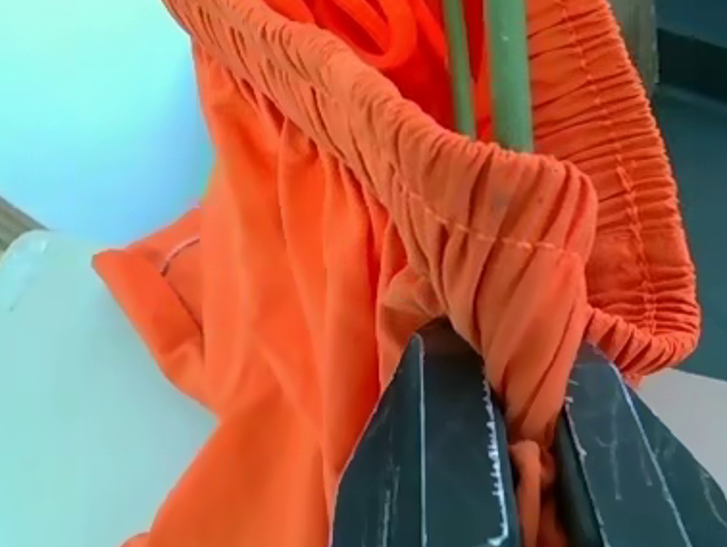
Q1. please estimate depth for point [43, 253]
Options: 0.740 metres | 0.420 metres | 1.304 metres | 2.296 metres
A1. 0.420 metres

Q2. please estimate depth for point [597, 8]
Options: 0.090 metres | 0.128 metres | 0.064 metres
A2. 0.128 metres

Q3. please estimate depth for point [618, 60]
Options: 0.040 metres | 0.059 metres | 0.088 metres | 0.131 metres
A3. 0.131 metres

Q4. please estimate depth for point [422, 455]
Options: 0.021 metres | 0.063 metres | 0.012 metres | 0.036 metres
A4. 0.063 metres

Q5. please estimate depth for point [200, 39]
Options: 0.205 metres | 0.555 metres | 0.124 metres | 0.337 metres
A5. 0.124 metres

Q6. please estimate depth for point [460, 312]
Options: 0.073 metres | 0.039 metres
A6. 0.073 metres

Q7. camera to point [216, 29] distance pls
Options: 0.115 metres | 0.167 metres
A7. 0.115 metres

